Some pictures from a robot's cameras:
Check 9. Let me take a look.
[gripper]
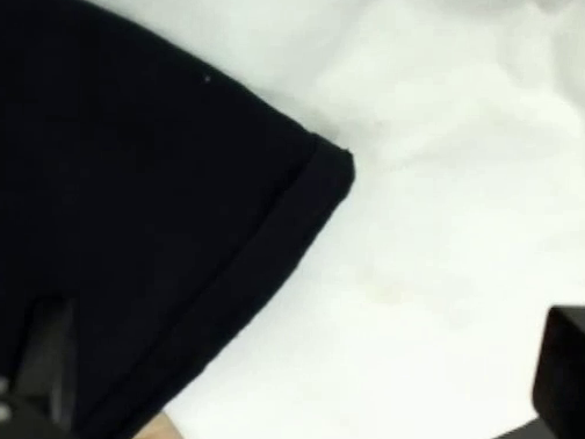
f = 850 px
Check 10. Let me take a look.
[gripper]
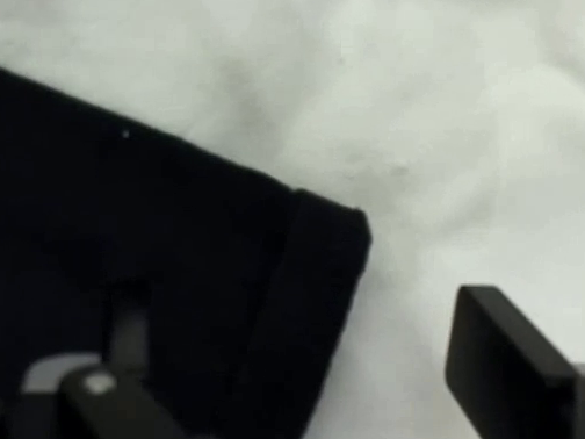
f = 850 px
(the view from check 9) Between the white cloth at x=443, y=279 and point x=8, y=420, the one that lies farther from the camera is the white cloth at x=443, y=279.
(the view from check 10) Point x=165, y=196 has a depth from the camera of 180 millimeters.
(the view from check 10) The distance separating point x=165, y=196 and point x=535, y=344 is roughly 78 millimeters.
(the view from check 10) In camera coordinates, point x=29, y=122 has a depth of 172 millimeters.
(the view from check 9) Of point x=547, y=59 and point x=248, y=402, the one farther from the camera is point x=248, y=402.
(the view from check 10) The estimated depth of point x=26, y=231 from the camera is 174 millimeters.
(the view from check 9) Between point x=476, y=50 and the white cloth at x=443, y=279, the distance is 85 millimeters.
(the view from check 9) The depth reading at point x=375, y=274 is 305 millimeters.
